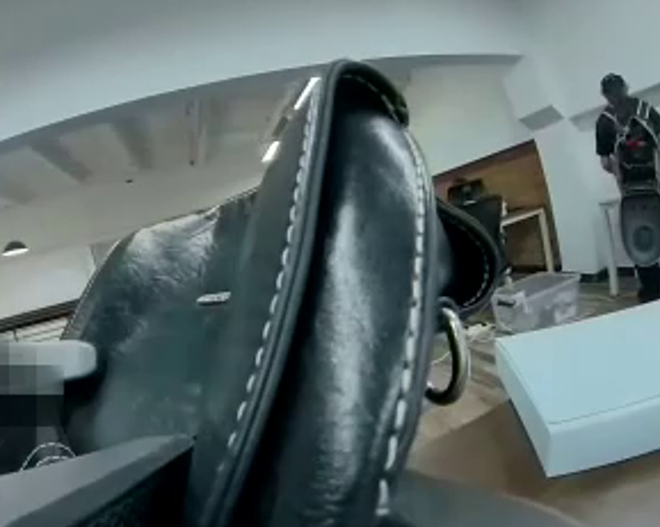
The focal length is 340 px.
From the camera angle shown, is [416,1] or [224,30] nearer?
[224,30]

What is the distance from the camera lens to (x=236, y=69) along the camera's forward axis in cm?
206.6

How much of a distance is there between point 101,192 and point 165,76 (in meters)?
5.464

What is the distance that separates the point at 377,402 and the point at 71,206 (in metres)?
7.790

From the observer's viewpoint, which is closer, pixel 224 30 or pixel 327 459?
pixel 327 459

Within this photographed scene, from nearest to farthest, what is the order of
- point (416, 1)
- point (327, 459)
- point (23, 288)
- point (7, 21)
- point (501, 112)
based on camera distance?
point (327, 459) → point (7, 21) → point (416, 1) → point (501, 112) → point (23, 288)

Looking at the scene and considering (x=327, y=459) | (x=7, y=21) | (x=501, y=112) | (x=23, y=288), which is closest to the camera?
(x=327, y=459)

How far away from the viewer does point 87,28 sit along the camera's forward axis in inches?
65.95

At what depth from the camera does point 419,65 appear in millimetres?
2736

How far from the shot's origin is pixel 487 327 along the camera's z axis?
113.77 inches

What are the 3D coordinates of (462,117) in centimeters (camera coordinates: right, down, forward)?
(170.5, -176.7, 421.8)

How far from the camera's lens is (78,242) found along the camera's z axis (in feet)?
19.134

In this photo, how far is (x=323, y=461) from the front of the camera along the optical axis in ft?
0.267

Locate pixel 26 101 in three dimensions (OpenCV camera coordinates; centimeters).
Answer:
(-189.4, -110.4, 153.8)

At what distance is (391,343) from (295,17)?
9.189 feet

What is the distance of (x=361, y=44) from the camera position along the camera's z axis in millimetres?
2402

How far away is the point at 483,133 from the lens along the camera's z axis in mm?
4031

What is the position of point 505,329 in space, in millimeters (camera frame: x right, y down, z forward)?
(1390, 504, 2720)

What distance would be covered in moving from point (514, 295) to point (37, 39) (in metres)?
3.911

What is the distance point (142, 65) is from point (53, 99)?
644 millimetres

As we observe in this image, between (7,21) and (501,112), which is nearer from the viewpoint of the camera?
(7,21)

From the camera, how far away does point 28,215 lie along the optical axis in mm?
5295

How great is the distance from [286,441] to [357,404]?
0.021 m
